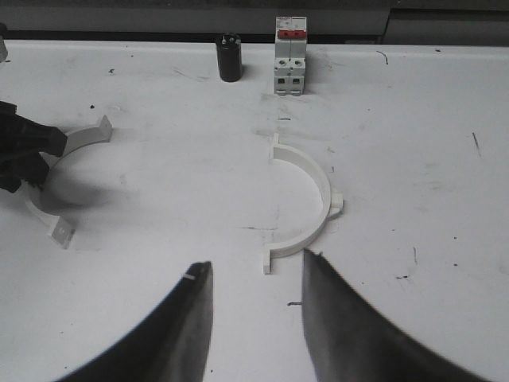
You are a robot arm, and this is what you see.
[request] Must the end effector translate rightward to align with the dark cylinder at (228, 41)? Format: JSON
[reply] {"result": false}
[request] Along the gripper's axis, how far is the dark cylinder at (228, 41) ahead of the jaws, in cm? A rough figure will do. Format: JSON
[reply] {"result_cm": 39}
